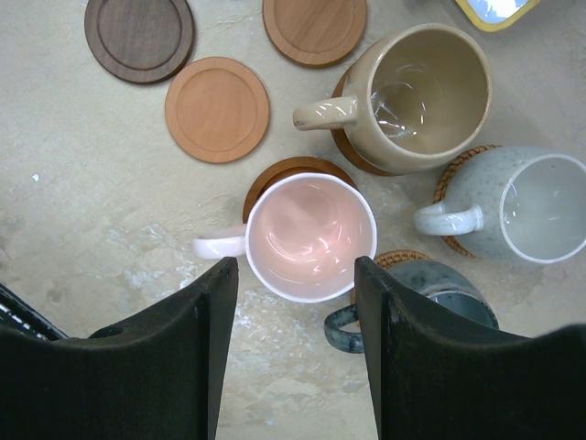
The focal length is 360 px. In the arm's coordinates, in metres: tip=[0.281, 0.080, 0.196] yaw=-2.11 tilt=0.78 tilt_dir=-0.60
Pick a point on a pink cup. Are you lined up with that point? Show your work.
Pink cup: at (304, 236)
Going straight down, the gripper lands at: (285, 221)
Offset right in the image ≈ 0.016 m
Offset up in the image ≈ -0.014 m
Image right, in the arm's axes = (cos(yaw), sin(yaw)) = (cos(-2.11), sin(-2.11)) = (-0.513, -0.858)
Image up, in the arm's axes = (-sin(yaw), cos(yaw)) = (0.858, -0.513)
Move = offset right * image right + offset up * image up = 0.016 * (-0.513, -0.858) + (-0.014) * (0.858, -0.513) = (-0.020, -0.007) m
Target = tip + move = (0.281, 0.080) + (-0.020, -0.007) = (0.261, 0.073) m
Length of the move = sqrt((-0.020)^2 + (-0.007)^2) = 0.021 m
Lined up (within 0.02 m)? 0.021 >= 0.02, so no
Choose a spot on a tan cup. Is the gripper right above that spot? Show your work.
Tan cup: at (412, 107)
Going straight down, the gripper lands at: (285, 221)
Offset right in the image ≈ 0.109 m
Offset up in the image ≈ 0.098 m
Image right, in the arm's axes = (cos(yaw), sin(yaw)) = (cos(-2.11), sin(-2.11)) = (-0.513, -0.858)
Image up, in the arm's axes = (-sin(yaw), cos(yaw)) = (0.858, -0.513)
Move = offset right * image right + offset up * image up = 0.109 * (-0.513, -0.858) + 0.098 * (0.858, -0.513) = (0.028, -0.144) m
Target = tip + move = (0.281, 0.080) + (0.028, -0.144) = (0.309, -0.064) m
Length of the move = sqrt(0.028^2 + (-0.144)^2) = 0.147 m
Lined up (within 0.02 m)? 0.147 >= 0.02, so no
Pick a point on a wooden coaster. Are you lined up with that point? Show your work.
Wooden coaster: at (216, 104)
Going straight down, the gripper lands at: (285, 221)
Offset right in the image ≈ -0.060 m
Offset up in the image ≈ 0.100 m
Image right, in the arm's axes = (cos(yaw), sin(yaw)) = (cos(-2.11), sin(-2.11)) = (-0.513, -0.858)
Image up, in the arm's axes = (-sin(yaw), cos(yaw)) = (0.858, -0.513)
Move = offset right * image right + offset up * image up = -0.060 * (-0.513, -0.858) + 0.100 * (0.858, -0.513) = (0.117, 0.000) m
Target = tip + move = (0.281, 0.080) + (0.117, 0.000) = (0.398, 0.080) m
Length of the move = sqrt(0.117^2 + 0.000^2) = 0.117 m
Lined up (within 0.02 m)? 0.117 >= 0.02, so no
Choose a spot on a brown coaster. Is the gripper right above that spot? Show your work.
Brown coaster: at (314, 32)
Going straight down, the gripper lands at: (285, 221)
Offset right in the image ≈ 0.025 m
Offset up in the image ≈ 0.162 m
Image right, in the arm's axes = (cos(yaw), sin(yaw)) = (cos(-2.11), sin(-2.11)) = (-0.513, -0.858)
Image up, in the arm's axes = (-sin(yaw), cos(yaw)) = (0.858, -0.513)
Move = offset right * image right + offset up * image up = 0.025 * (-0.513, -0.858) + 0.162 * (0.858, -0.513) = (0.126, -0.105) m
Target = tip + move = (0.281, 0.080) + (0.126, -0.105) = (0.407, -0.025) m
Length of the move = sqrt(0.126^2 + (-0.105)^2) = 0.164 m
Lined up (within 0.02 m)? 0.164 >= 0.02, so no
